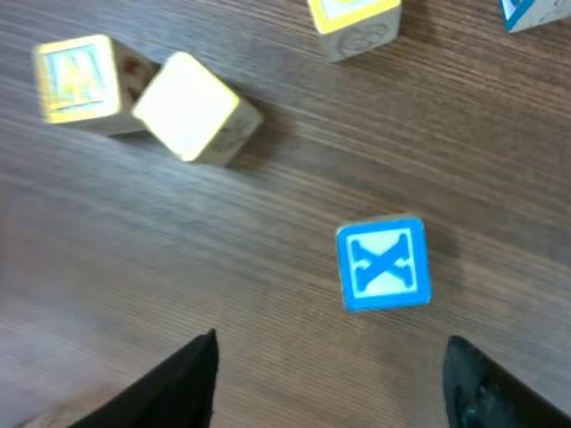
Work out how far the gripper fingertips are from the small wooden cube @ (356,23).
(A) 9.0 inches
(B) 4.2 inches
B
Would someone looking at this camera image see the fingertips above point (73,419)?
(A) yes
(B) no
A
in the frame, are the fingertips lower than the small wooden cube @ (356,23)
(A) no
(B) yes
B
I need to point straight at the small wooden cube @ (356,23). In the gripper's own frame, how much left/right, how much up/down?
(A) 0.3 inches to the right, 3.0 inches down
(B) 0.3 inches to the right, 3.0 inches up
B
